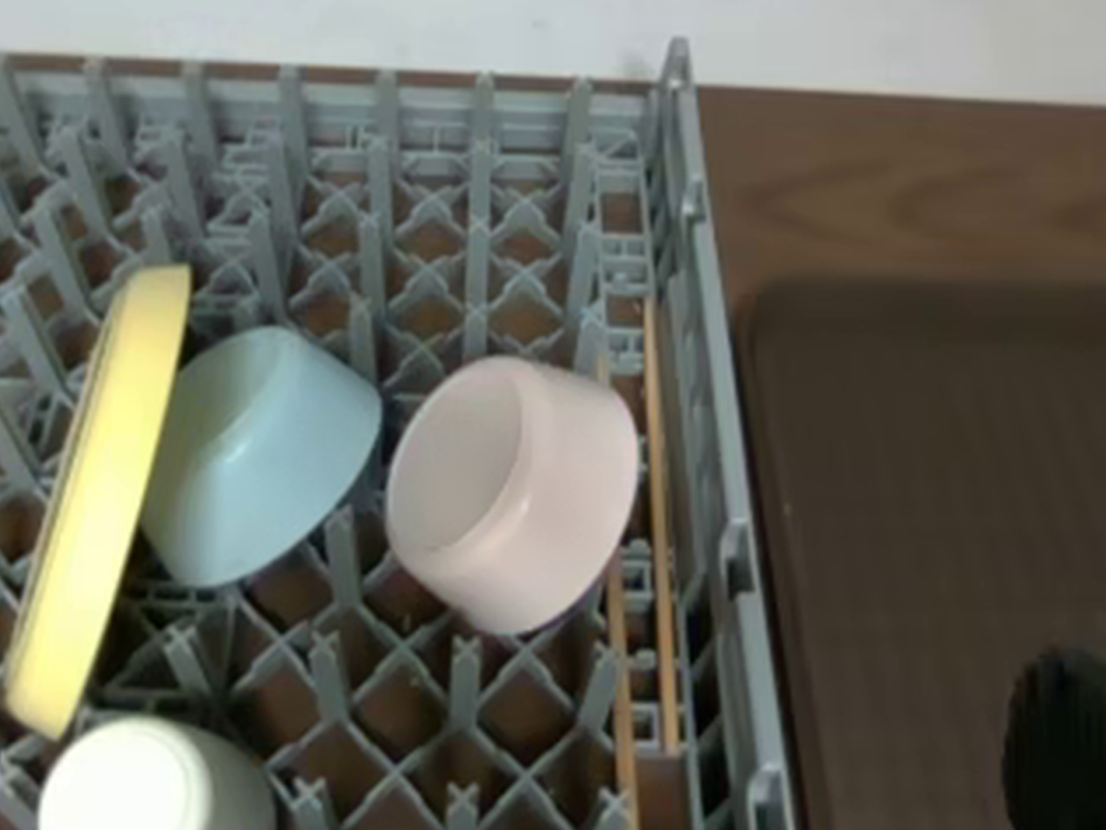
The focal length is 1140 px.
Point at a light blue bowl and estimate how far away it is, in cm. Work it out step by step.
Position in the image: (278, 415)
Endpoints: (151, 544), (335, 361)
Size in pixels = √((335 − 151)² + (544 − 361)²) = 260 px
True size ≈ 10.4 cm
Depth = focal length × true size / size in pixels = 1140 × 10.4 / 260 = 45.6 cm
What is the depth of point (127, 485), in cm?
36.1
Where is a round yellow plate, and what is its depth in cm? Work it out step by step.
Position in the image: (92, 523)
Endpoints: (34, 726), (161, 267)
Size in pixels = √((161 − 34)² + (726 − 267)²) = 476 px
True size ≈ 16.3 cm
Depth = focal length × true size / size in pixels = 1140 × 16.3 / 476 = 39.0 cm
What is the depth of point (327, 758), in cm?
47.6
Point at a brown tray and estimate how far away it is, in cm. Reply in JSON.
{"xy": [1048, 481], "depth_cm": 57.7}
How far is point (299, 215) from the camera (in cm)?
66.0
